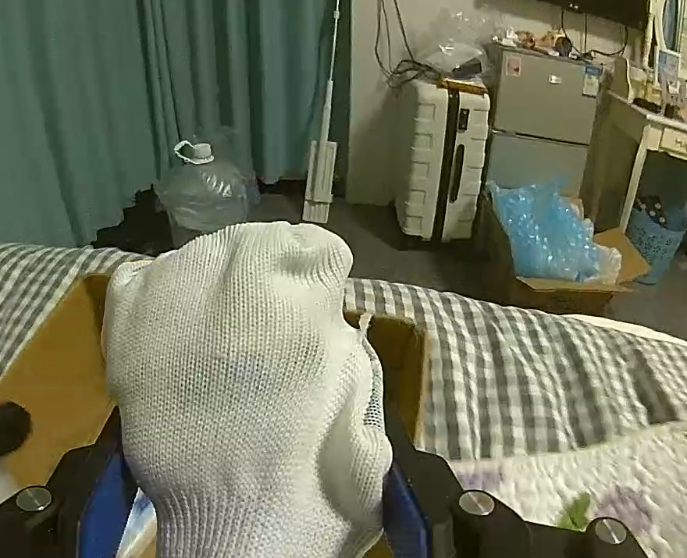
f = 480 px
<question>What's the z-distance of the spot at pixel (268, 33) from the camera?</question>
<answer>About 179 cm.</answer>
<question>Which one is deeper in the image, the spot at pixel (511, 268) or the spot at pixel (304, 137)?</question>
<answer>The spot at pixel (304, 137).</answer>
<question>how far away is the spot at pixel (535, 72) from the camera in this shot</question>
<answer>About 143 cm.</answer>
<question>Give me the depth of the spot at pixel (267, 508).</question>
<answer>About 8 cm.</answer>
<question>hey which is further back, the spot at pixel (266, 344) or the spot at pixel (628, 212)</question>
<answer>The spot at pixel (628, 212).</answer>
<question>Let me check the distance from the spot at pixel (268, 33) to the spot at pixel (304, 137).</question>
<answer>About 49 cm.</answer>
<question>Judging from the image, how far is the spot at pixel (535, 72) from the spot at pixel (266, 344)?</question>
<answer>About 166 cm.</answer>
